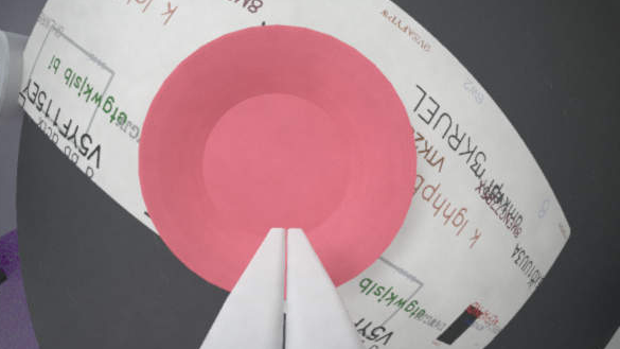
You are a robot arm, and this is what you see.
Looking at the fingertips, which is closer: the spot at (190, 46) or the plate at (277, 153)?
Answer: Nearer: the plate at (277, 153)
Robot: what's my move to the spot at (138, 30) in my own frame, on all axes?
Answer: Estimate: 9.5 centimetres to the left, 9.5 centimetres up and 6.9 centimetres forward.
